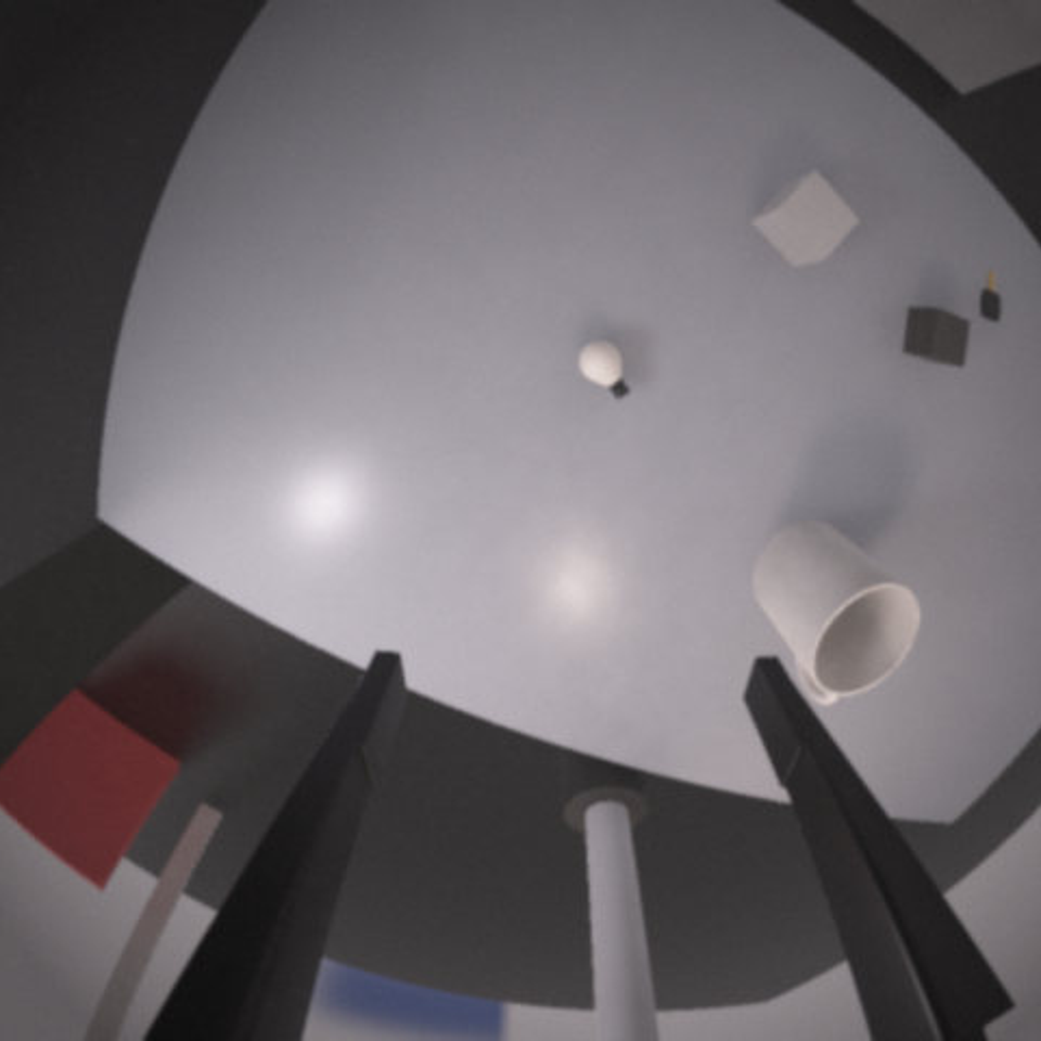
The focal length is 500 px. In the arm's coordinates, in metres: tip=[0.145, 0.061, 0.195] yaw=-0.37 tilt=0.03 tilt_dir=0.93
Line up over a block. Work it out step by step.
Block: pixel (805, 220)
Where the gripper would land: (561, 466)
Gap right in the image ~ 0.145 m
Gap up in the image ~ 0.181 m
Image right, in the arm's axes = (cos(yaw), sin(yaw)) = (cos(-0.37), sin(-0.37)) = (0.932, -0.362)
Image up, in the arm's axes = (-sin(yaw), cos(yaw)) = (0.362, 0.932)
Move = gap right * image right + gap up * image up = 0.145 * (0.932, -0.362) + 0.181 * (0.362, 0.932) = (0.201, 0.116) m
Target = tip + move = (0.145, 0.061) + (0.201, 0.116) = (0.346, 0.177) m
Distance to move = sqrt(0.201**2 + 0.116**2) = 0.232 m
Already lined up (within 0.02 m)? 0.232 >= 0.02, so no
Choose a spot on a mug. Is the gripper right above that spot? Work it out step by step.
Mug: pixel (816, 590)
Where the gripper would land: (561, 466)
Gap right in the image ~ 0.167 m
Gap up in the image ~ -0.053 m
Image right, in the arm's axes = (cos(yaw), sin(yaw)) = (cos(-0.37), sin(-0.37)) = (0.932, -0.362)
Image up, in the arm's axes = (-sin(yaw), cos(yaw)) = (0.362, 0.932)
Move = gap right * image right + gap up * image up = 0.167 * (0.932, -0.362) + (-0.053) * (0.362, 0.932) = (0.136, -0.110) m
Target = tip + move = (0.145, 0.061) + (0.136, -0.110) = (0.281, -0.049) m
Distance to move = sqrt(0.136**2 + (-0.110)**2) = 0.175 m
Lined up (within 0.02 m)? 0.175 >= 0.02, so no
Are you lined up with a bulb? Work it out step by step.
Bulb: pixel (603, 367)
Where the gripper would land: (561, 466)
Gap right in the image ~ 0.023 m
Gap up in the image ~ 0.071 m
Image right, in the arm's axes = (cos(yaw), sin(yaw)) = (cos(-0.37), sin(-0.37)) = (0.932, -0.362)
Image up, in the arm's axes = (-sin(yaw), cos(yaw)) = (0.362, 0.932)
Move = gap right * image right + gap up * image up = 0.023 * (0.932, -0.362) + 0.071 * (0.362, 0.932) = (0.047, 0.058) m
Target = tip + move = (0.145, 0.061) + (0.047, 0.058) = (0.192, 0.119) m
Distance to move = sqrt(0.047**2 + 0.058**2) = 0.075 m
Lined up (within 0.02 m)? 0.075 >= 0.02, so no
